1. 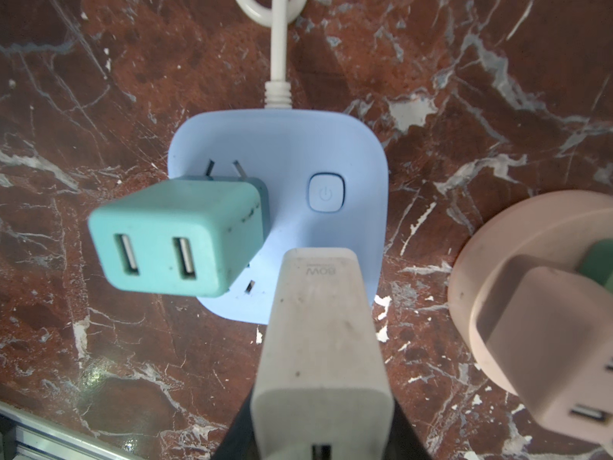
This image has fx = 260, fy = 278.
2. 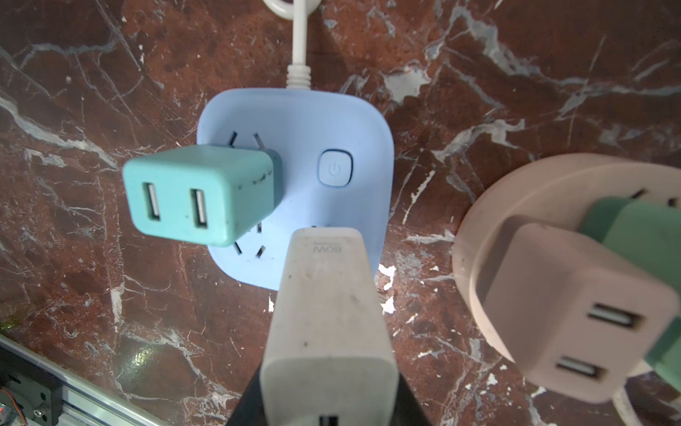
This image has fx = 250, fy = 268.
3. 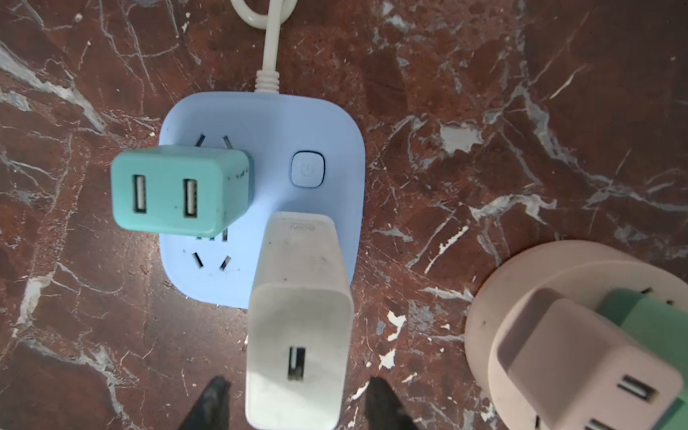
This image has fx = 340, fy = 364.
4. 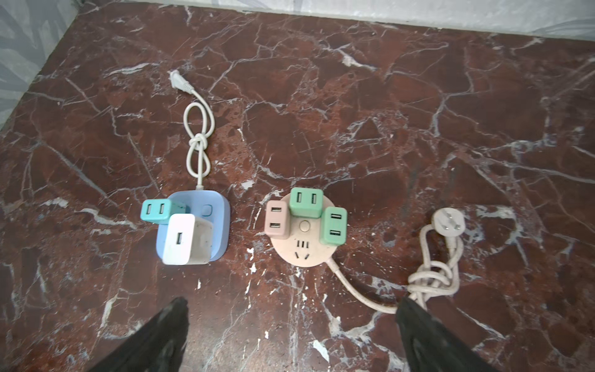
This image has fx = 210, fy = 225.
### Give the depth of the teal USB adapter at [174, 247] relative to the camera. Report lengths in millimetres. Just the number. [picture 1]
74

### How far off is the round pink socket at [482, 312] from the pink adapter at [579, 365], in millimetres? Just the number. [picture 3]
56

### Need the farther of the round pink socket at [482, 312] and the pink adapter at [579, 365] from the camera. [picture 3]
round pink socket

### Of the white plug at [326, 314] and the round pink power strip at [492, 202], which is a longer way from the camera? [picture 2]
round pink power strip

